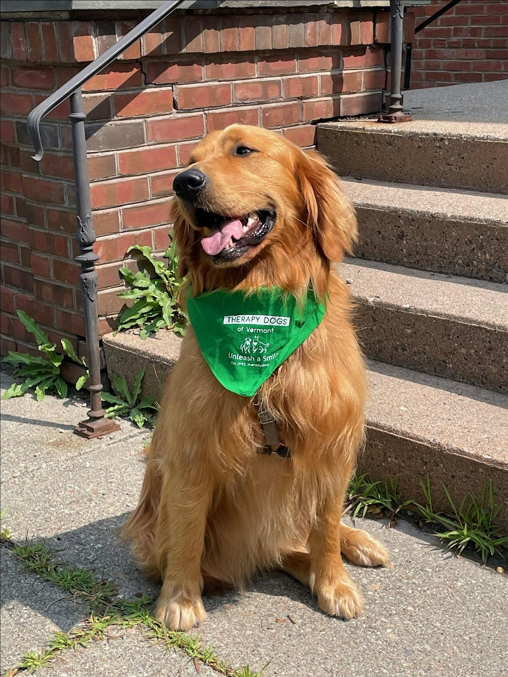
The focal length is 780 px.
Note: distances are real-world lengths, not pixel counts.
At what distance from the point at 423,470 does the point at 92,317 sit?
182 centimetres

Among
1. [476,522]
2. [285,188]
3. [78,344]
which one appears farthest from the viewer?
[78,344]

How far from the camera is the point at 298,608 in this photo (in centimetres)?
268

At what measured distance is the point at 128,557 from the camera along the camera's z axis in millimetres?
3004

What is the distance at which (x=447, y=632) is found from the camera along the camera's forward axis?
8.18 ft

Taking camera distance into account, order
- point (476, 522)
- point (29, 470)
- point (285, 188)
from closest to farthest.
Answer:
point (285, 188) → point (476, 522) → point (29, 470)

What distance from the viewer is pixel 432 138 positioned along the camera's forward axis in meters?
4.31

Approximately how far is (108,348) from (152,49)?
5.12 ft

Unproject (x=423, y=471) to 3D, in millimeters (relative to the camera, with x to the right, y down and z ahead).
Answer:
(671, 528, 3088)

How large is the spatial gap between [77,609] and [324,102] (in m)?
3.44

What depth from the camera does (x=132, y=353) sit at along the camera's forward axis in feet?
13.3

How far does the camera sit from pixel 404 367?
369 cm

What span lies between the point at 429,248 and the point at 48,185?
6.58 feet

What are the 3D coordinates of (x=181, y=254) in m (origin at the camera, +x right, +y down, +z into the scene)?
(-0.24, -0.28, 2.55)

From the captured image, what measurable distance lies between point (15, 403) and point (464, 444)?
8.13 ft

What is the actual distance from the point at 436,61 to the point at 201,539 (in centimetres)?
660

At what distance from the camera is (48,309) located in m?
4.41

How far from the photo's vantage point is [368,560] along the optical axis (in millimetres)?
2867

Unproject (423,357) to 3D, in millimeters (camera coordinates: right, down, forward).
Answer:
(786, 89, 3600)

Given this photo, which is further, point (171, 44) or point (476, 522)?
point (171, 44)

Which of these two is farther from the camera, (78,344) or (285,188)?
(78,344)

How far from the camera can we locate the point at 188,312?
8.59 feet
